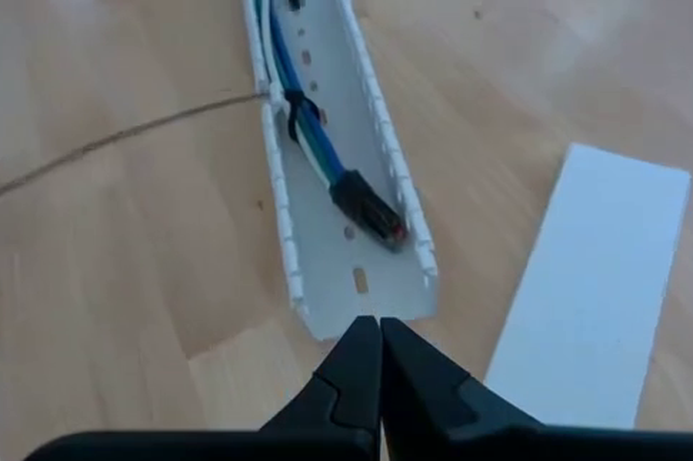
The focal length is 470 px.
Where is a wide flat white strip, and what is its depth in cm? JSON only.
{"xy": [595, 286], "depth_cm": 20.2}
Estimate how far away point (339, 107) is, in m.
0.276
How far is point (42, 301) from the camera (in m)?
0.242
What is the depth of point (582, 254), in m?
0.208
